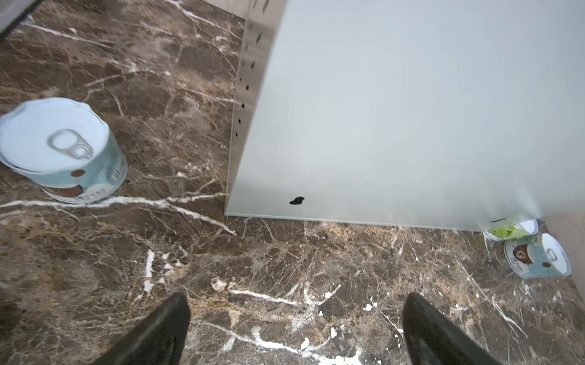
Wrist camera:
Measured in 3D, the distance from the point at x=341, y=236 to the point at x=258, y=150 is 9 inches.
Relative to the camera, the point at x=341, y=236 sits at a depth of 13 inches.
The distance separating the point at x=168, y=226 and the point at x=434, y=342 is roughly 10 inches.
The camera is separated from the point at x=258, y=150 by 6 inches.
